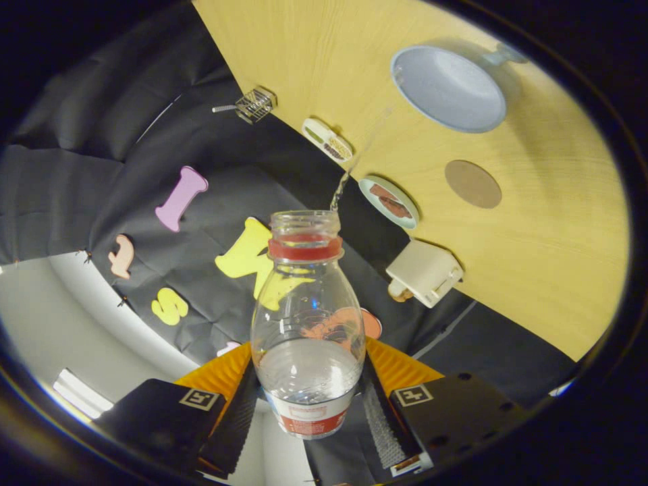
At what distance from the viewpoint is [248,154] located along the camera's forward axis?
2.419 feet

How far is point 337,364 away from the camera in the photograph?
0.290 ft

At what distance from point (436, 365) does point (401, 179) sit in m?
0.925

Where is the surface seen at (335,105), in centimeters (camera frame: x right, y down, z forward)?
(3.1, -33.2, 38.1)

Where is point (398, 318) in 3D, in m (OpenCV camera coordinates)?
(0.331, 0.374, 0.875)

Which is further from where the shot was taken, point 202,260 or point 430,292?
point 202,260

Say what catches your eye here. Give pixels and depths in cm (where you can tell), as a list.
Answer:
- pale blue cup (448, 88)
- thin stream (350, 176): 76.3 cm
- wooden table (549, 257)
- clear plastic bottle (306, 317)
- oval dish (328, 140): 54.1 cm
- round brown coaster (473, 183): 28.4 cm

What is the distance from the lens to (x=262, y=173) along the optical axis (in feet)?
2.474

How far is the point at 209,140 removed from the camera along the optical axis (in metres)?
0.715

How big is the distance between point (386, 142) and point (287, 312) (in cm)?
43.3

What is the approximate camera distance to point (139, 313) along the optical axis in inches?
35.46

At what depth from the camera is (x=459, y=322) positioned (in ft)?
2.810

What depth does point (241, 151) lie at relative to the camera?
2.407 ft

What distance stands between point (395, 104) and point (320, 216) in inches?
11.48

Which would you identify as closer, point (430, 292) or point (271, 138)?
point (430, 292)

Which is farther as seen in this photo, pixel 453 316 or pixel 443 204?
pixel 453 316

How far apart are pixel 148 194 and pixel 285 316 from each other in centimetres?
105.9

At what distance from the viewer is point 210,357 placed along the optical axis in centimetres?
95.1
